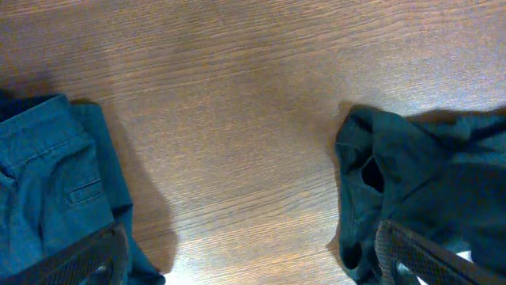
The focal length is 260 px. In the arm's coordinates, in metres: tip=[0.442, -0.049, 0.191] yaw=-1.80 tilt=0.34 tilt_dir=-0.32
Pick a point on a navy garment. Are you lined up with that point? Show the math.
Navy garment: pixel (39, 174)
Where the gripper would land: (247, 151)
Gap right in the picture ≈ -0.188 m
Gap up in the picture ≈ -0.013 m
Picture right, in the arm's axes = (cos(yaw), sin(yaw)) = (cos(-1.80), sin(-1.80)) = (-0.227, -0.974)
Picture up, in the arm's axes = (-sin(yaw), cos(yaw)) = (0.974, -0.227)
Move = gap right × picture right + gap up × picture up = -0.188 × (-0.227, -0.974) + (-0.013) × (0.974, -0.227) = (0.030, 0.186) m
Goal = tip + move = (0.442, -0.049) + (0.030, 0.186) = (0.472, 0.137) m
Length of the move = √(0.030² + 0.186²) = 0.188 m
Lined up (within 0.02 m)? 0.188 ≥ 0.02, so no
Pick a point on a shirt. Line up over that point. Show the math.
Shirt: pixel (418, 174)
Where the gripper would land: (247, 151)
Gap right in the picture ≈ 0.203 m
Gap up in the picture ≈ -0.026 m
Picture right, in the arm's axes = (cos(yaw), sin(yaw)) = (cos(-1.80), sin(-1.80)) = (-0.227, -0.974)
Picture up, in the arm's axes = (-sin(yaw), cos(yaw)) = (0.974, -0.227)
Move = gap right × picture right + gap up × picture up = 0.203 × (-0.227, -0.974) + (-0.026) × (0.974, -0.227) = (-0.071, -0.192) m
Goal = tip + move = (0.442, -0.049) + (-0.071, -0.192) = (0.371, -0.241) m
Length of the move = √((-0.071)² + (-0.192)²) = 0.205 m
Lined up before the move (within 0.02 m)? 0.205 ≥ 0.02, so no
